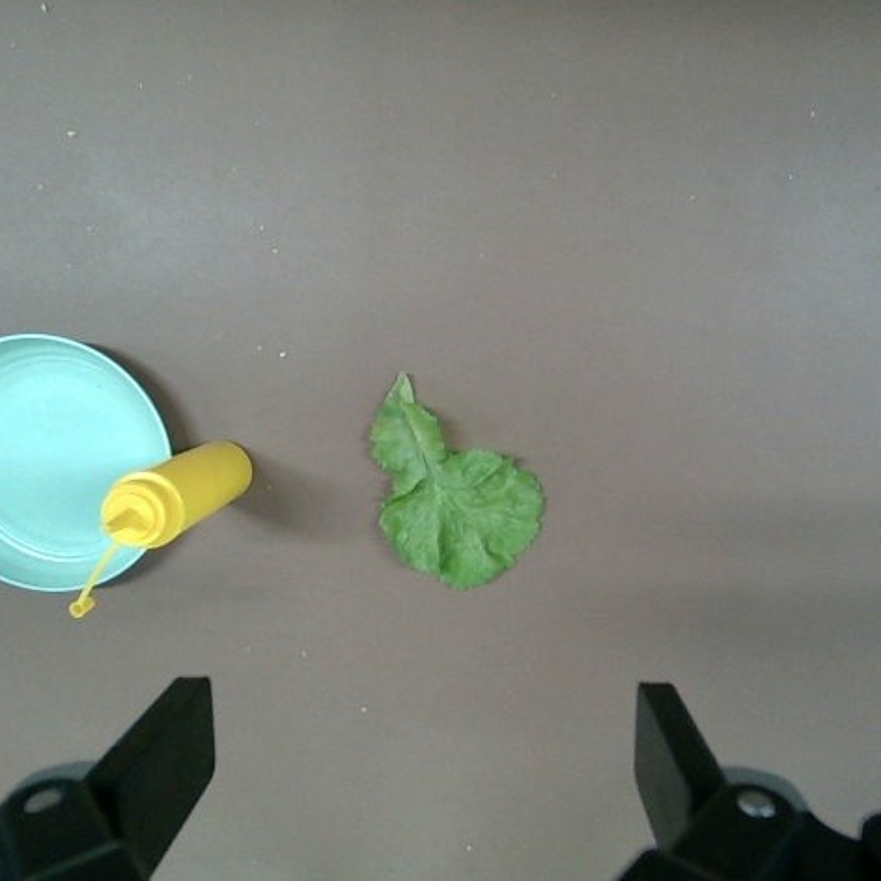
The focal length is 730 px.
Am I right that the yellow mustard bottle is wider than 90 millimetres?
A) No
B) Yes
A
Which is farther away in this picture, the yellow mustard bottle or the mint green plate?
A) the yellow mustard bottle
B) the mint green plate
B
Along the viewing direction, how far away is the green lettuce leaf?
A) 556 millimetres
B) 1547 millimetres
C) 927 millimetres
A
